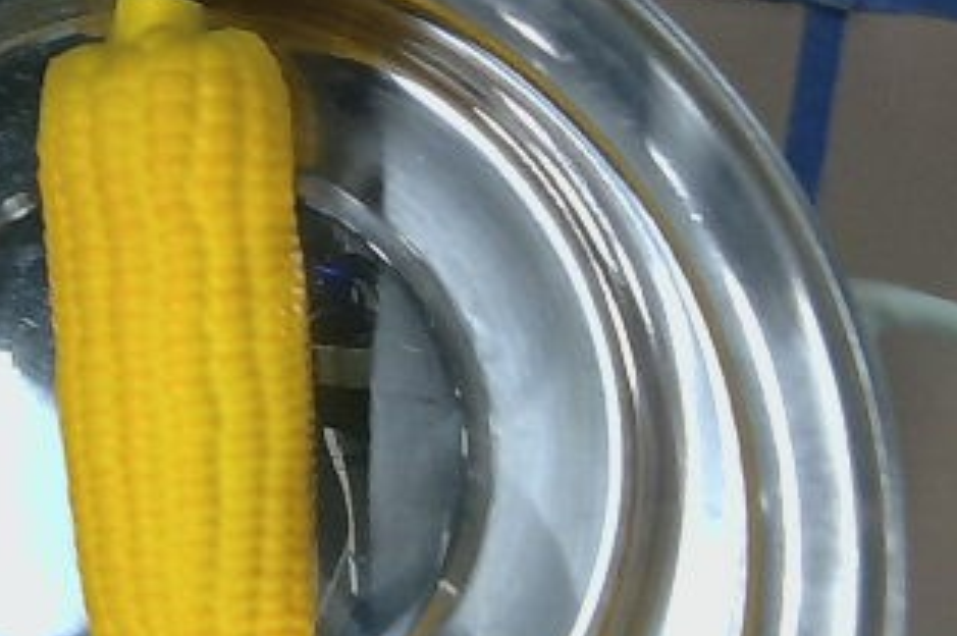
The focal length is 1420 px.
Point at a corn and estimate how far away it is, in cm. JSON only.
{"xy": [163, 126], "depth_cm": 25.1}
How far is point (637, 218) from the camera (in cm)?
23.5
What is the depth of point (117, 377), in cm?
25.6
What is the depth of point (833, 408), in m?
0.214
